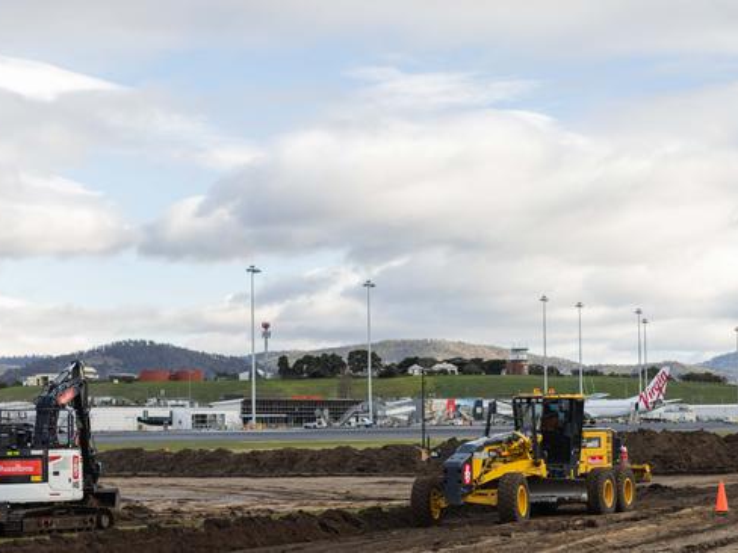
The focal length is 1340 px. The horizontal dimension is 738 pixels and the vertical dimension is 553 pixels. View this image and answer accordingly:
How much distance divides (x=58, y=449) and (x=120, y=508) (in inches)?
252

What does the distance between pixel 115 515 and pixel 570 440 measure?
36.6ft

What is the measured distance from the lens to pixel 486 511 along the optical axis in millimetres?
34602

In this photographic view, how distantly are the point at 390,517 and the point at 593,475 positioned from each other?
202 inches

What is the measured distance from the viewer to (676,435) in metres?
63.7

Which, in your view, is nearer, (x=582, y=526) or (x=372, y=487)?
(x=582, y=526)

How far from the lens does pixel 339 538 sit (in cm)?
2963

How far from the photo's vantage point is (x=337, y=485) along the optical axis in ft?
168

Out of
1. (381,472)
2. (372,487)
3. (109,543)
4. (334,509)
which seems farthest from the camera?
(381,472)

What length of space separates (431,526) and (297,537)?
355cm

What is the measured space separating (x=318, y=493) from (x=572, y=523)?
18077 mm

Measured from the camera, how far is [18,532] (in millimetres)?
30716

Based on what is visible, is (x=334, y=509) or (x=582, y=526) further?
(x=334, y=509)

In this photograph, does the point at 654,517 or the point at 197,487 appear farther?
the point at 197,487

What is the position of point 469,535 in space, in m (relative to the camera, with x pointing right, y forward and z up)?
(2.09, 27.78, -5.39)

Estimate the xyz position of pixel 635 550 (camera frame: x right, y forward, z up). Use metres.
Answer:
(5.01, 25.00, -5.15)

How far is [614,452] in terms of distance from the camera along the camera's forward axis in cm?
3407

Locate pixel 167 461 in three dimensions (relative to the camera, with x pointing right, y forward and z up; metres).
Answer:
(-9.93, 66.03, -9.11)

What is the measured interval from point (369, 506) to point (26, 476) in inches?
433

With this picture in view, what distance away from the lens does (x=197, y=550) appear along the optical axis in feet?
90.2

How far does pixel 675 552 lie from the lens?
24.7 m

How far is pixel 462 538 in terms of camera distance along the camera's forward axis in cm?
2730

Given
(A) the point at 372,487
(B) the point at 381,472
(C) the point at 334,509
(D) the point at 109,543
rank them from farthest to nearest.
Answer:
(B) the point at 381,472
(A) the point at 372,487
(C) the point at 334,509
(D) the point at 109,543
